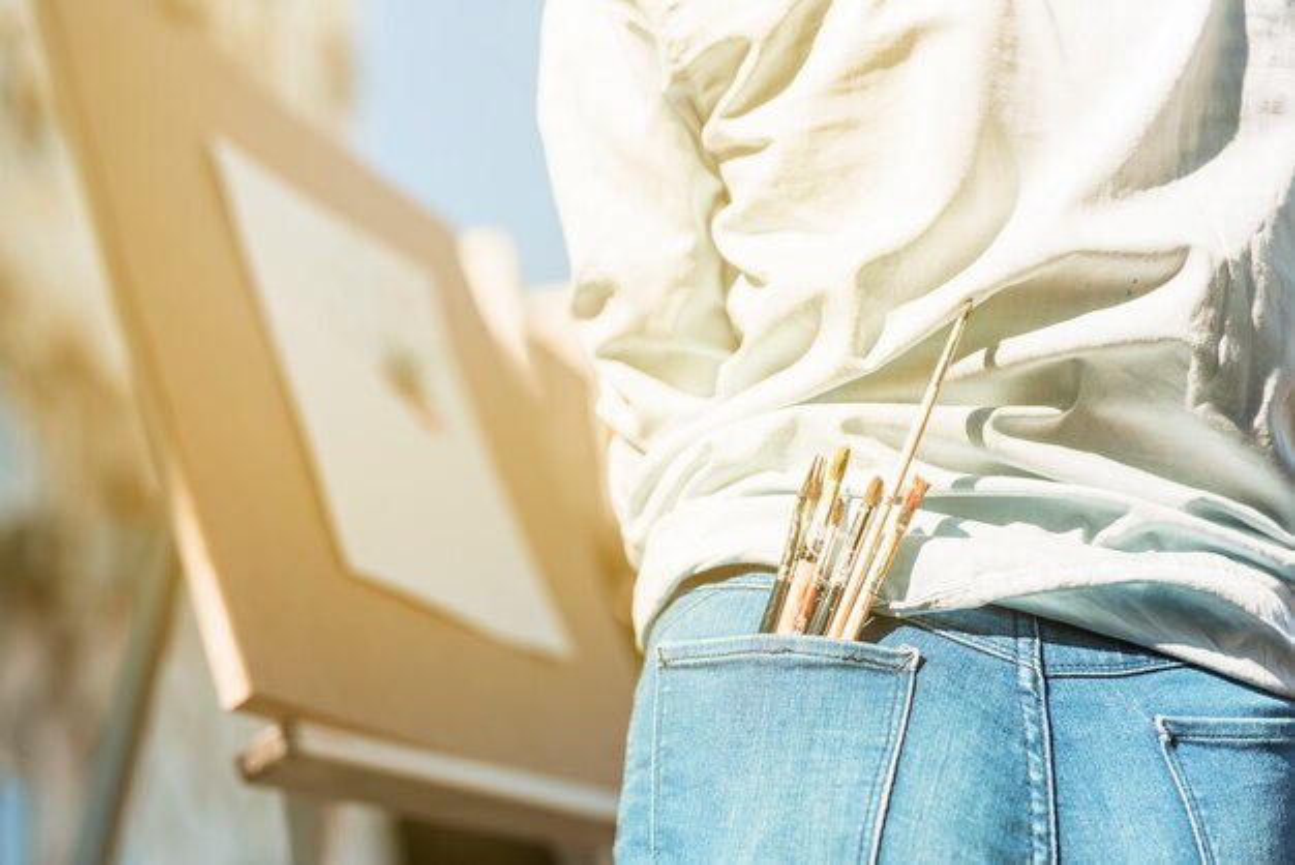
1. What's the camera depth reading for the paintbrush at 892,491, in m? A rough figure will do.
The paintbrush at 892,491 sits about 1.3 metres away.
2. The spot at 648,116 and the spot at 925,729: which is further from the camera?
The spot at 648,116 is farther.
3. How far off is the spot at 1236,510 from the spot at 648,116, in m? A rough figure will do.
Around 0.4 metres.
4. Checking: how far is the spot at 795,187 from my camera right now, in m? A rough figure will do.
Approximately 1.3 metres.
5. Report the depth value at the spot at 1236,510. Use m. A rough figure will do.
I'd say 1.3 metres.
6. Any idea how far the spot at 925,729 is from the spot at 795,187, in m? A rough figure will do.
~0.3 metres
